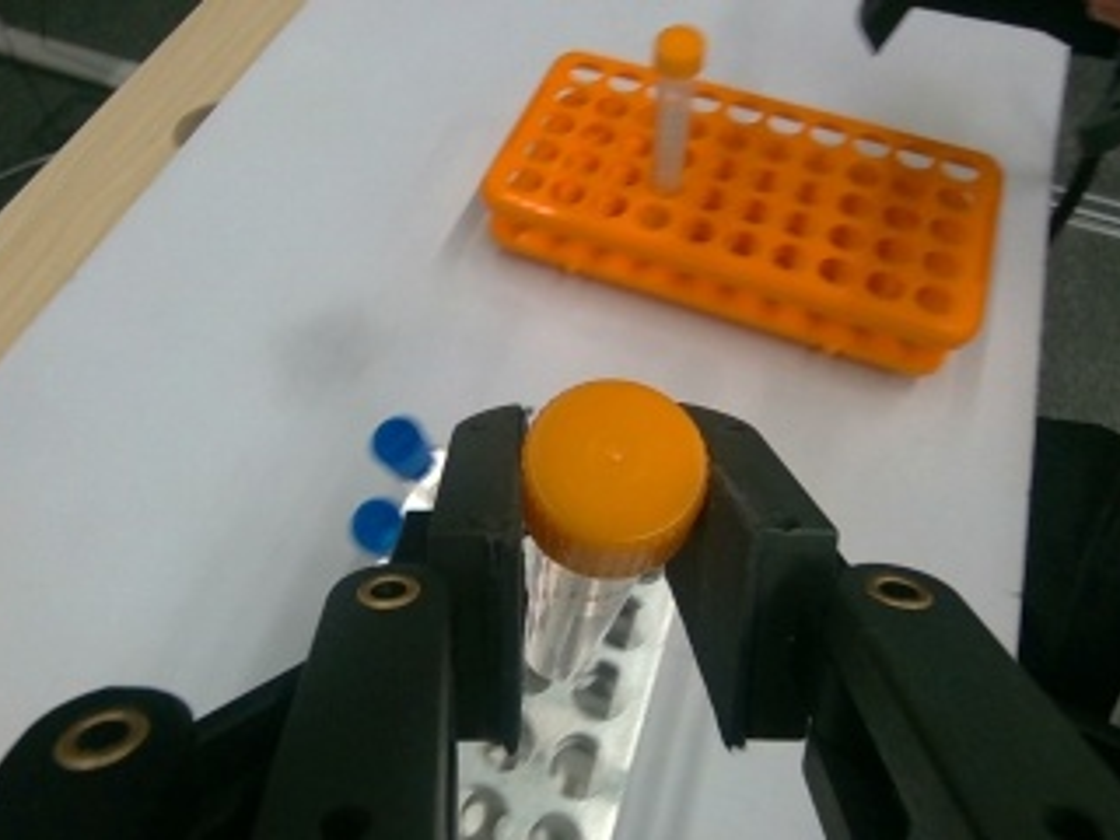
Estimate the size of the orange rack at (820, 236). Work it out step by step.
Real size ≈ 24.1 cm
Opposite edges: (504, 146), (988, 275)
Size in the image = √((988 - 504)² + (275 - 146)²) = 501 px
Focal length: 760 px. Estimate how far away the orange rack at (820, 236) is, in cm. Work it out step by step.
Depth = focal length · real size / size in the image = 760 · 24.1 / 501 = 36.6 cm
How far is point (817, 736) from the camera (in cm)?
7.4
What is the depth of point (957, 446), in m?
0.361
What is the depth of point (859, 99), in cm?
47.2
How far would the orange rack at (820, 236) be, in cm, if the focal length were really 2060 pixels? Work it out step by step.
Depth = focal length · real size / size in the image = 2060 · 24.1 / 501 = 99.1 cm
